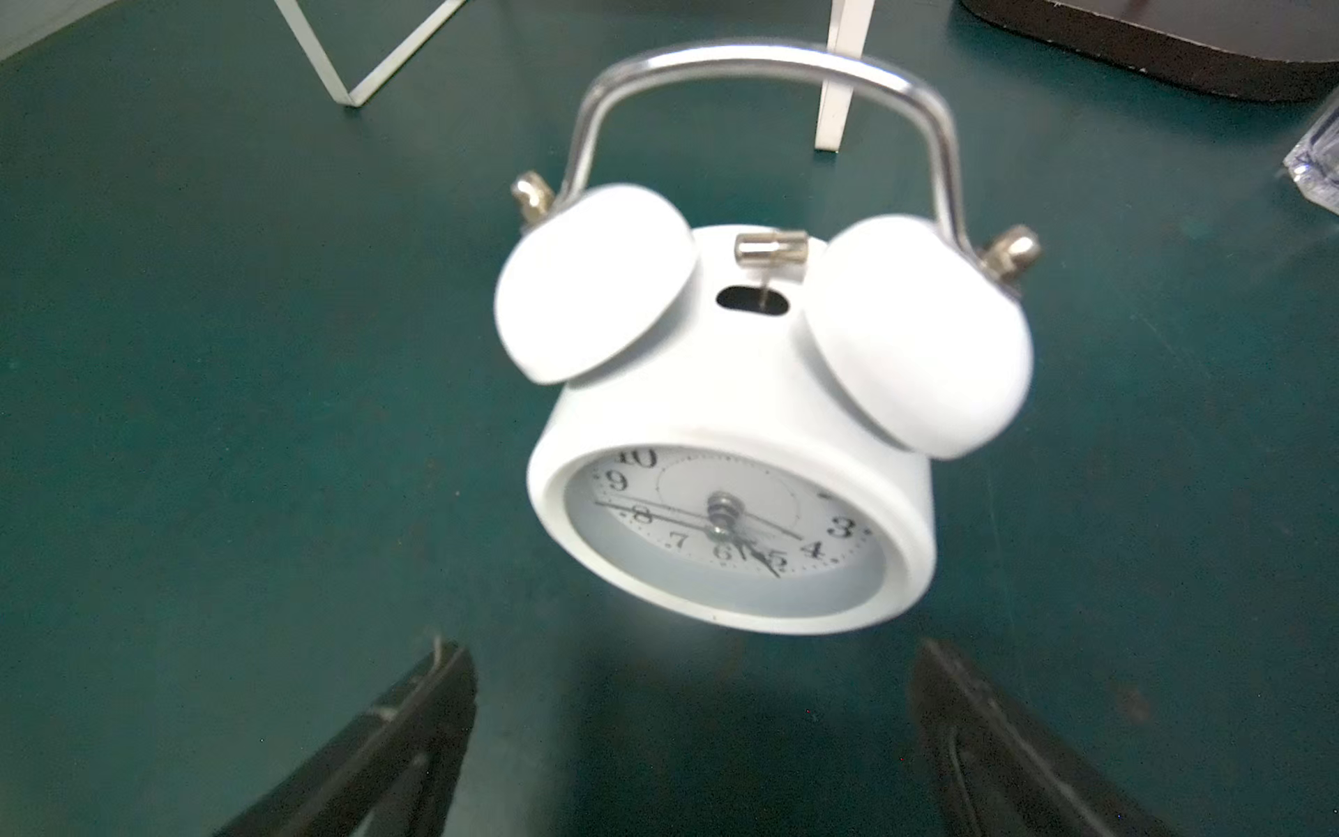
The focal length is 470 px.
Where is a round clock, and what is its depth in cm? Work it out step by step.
Pixel: (774, 367)
Edges: (497, 289), (1028, 382)
Span in the image = √((1028 - 497)² + (382 - 289)²) = 539 px
Real span ≈ 8.2 cm
Depth = focal length · real span / span in the image = 470 · 8.2 / 539 = 7.2 cm
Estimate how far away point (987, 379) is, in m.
0.064
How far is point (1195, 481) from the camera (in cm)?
15.6
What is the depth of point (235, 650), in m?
0.138
